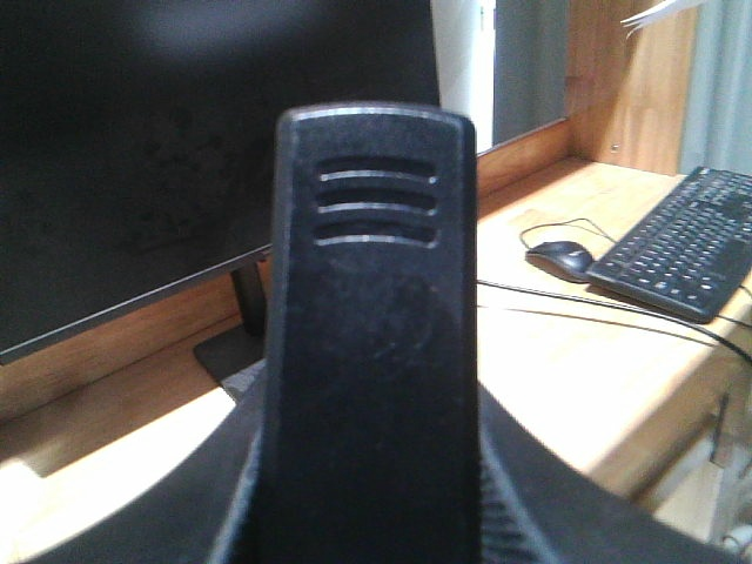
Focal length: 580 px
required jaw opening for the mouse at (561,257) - 5.2 cm
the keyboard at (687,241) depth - 78.8 cm
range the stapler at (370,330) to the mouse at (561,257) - 77.0 cm
